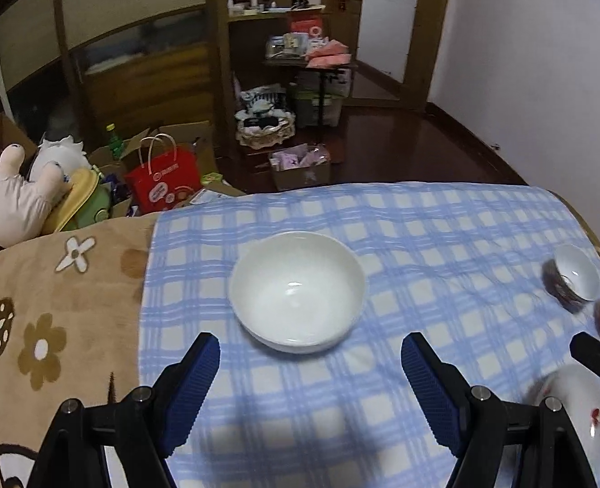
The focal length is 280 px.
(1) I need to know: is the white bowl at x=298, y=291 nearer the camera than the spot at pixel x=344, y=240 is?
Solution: yes
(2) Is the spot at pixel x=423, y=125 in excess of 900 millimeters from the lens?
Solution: yes
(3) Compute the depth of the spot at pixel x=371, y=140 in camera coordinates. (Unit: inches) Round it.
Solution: 60 inches
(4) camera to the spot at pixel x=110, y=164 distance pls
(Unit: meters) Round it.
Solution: 0.77 meters
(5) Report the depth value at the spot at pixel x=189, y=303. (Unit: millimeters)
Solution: 299 millimeters
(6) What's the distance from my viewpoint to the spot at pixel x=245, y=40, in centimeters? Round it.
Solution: 105 centimeters
